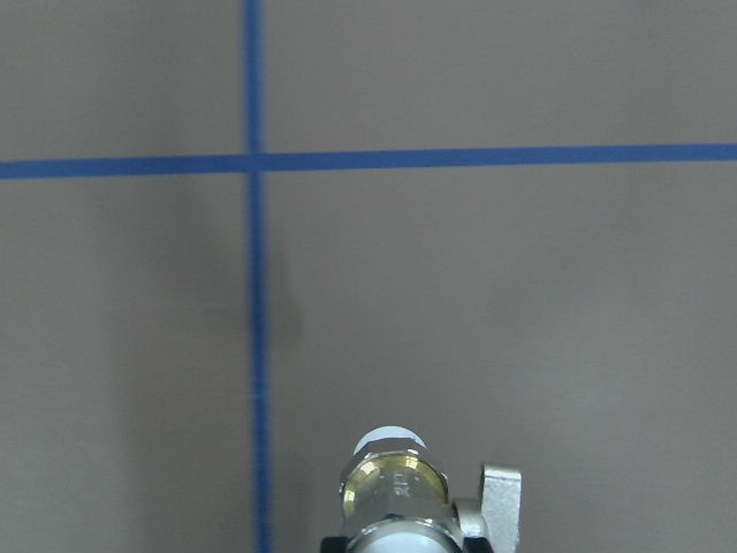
The z-distance from the camera to pixel 402,52 is 0.300 m.
The distance between the lens and pixel 274,479 is 0.334 m.
The distance between the camera and pixel 69,296 comes out to 0.307 m.
Measured from the camera, pixel 501,537 is 0.187 m away.
From where the picture was taken, pixel 93,442 is about 0.321 m away.
Looking through the camera, pixel 42,241 is about 0.301 m away.
Going straight from pixel 93,442 to pixel 402,52 covers 0.293 m.
